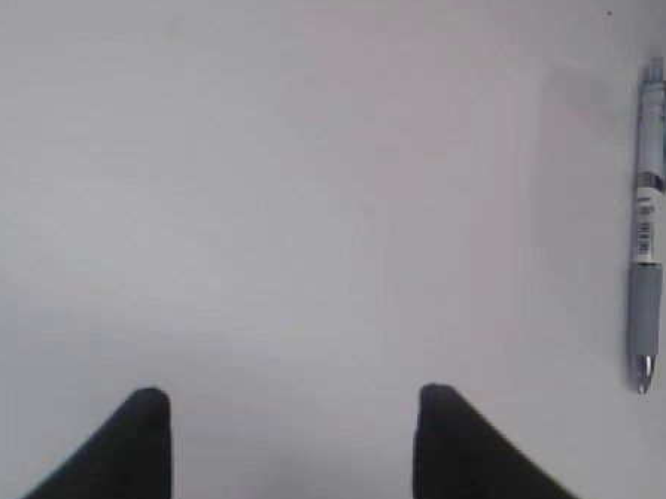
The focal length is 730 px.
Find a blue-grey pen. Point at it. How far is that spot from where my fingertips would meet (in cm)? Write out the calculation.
Where the fingertips would meet: at (293, 439), depth ≈ 12.0 cm
Blue-grey pen: at (656, 122), depth ≈ 32.3 cm
Ahead = object depth − fingertip depth = 32.3 − 12.0 = 20.3 cm
Right of the fingertips ≈ 16.2 cm
Down from the fingertips ≈ -8.6 cm
Total distance = √(ahead² + right² + down²) = √(20.3² + 16.2² + (-8.6)²) = 27.4 cm
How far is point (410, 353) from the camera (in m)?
0.307
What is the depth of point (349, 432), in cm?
30.0
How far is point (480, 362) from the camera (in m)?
0.310
